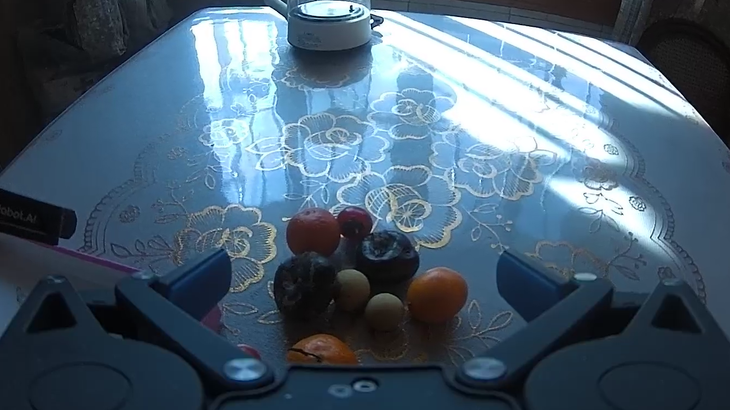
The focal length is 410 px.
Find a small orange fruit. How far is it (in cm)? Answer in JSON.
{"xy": [437, 292], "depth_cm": 23.9}
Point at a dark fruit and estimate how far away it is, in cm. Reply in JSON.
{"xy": [303, 277], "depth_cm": 23.8}
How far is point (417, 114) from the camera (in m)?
0.462
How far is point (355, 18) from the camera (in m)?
0.574
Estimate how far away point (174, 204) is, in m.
0.333
